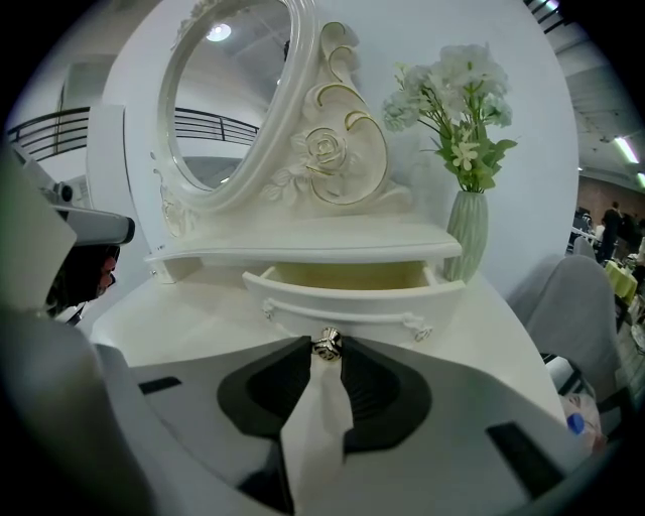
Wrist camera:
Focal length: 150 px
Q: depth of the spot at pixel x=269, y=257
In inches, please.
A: 5.8 inches.
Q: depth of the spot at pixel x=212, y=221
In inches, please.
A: 12.7 inches.
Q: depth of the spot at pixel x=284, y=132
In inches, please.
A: 7.4 inches.
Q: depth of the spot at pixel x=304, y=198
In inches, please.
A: 9.3 inches.
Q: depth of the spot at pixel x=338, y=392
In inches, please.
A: 4.0 inches.
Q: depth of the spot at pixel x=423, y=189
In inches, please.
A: 7.5 inches.
